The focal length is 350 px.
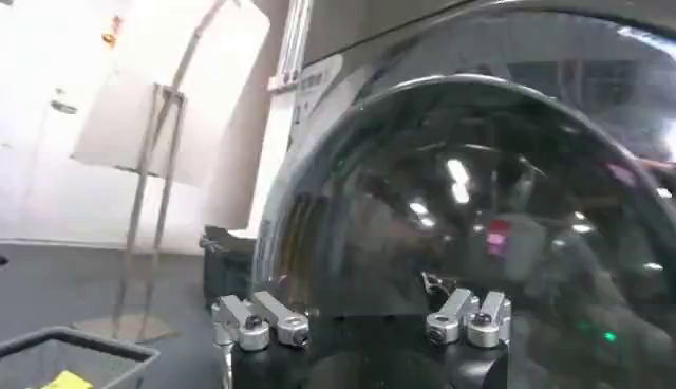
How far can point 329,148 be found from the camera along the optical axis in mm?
463

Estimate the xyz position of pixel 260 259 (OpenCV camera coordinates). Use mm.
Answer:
(-123, 87, 526)

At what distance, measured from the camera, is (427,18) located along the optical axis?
1.349 ft

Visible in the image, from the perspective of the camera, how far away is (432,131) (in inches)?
15.25

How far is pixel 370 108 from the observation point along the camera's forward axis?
41.1cm

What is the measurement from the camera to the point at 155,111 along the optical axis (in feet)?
4.744

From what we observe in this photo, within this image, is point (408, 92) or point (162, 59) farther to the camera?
point (162, 59)

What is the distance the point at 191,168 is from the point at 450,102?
59.85 inches

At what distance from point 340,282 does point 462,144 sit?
252 millimetres

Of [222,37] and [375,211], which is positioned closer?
[375,211]

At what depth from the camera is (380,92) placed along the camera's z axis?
0.398 m

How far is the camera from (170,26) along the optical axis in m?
1.420

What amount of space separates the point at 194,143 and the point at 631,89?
5.395 feet

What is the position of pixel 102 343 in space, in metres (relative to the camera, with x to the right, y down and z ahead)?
(-0.563, 0.333, 0.814)

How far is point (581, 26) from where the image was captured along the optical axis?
27.3 cm

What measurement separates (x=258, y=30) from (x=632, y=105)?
70.33 inches

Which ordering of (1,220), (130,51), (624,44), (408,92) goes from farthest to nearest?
(1,220) → (130,51) → (408,92) → (624,44)

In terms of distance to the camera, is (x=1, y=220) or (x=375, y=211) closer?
(x=375, y=211)

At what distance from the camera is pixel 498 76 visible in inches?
12.31

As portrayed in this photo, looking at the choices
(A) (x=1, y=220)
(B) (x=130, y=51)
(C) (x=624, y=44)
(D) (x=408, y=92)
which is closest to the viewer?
(C) (x=624, y=44)

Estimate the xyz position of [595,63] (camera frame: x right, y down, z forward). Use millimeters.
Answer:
(194, -105, 265)

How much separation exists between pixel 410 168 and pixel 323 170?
0.123 m

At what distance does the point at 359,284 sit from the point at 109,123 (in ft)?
4.335
